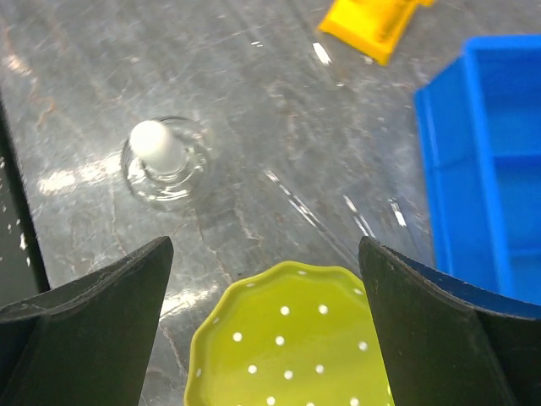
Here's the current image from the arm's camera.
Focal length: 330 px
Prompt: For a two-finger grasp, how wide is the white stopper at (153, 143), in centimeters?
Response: 2.6 cm

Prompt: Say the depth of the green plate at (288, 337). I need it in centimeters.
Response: 29.1 cm

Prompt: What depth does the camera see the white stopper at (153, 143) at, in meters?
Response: 0.203 m

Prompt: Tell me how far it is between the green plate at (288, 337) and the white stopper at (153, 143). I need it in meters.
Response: 0.199 m

